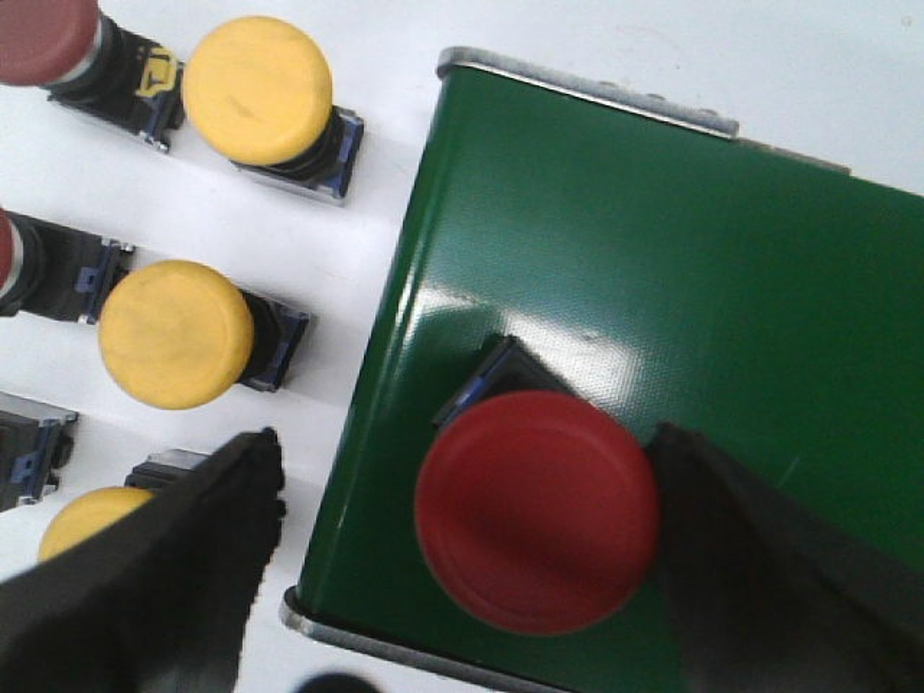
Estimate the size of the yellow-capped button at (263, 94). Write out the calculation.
True size: about 3.8 cm
Edges: (206, 37), (312, 143)
Size in pixels = sqrt((312 - 206)^2 + (143 - 37)^2) = 150 px
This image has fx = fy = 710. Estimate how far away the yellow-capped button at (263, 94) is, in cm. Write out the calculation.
Depth = focal length * true size / size in pixels = 710 * 3.8 / 150 = 18.0 cm
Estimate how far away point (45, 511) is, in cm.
25.2
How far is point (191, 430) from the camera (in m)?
0.253
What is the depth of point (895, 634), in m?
0.062
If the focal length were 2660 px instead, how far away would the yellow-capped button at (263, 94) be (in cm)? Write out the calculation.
Depth = focal length * true size / size in pixels = 2660 * 3.8 / 150 = 67.4 cm
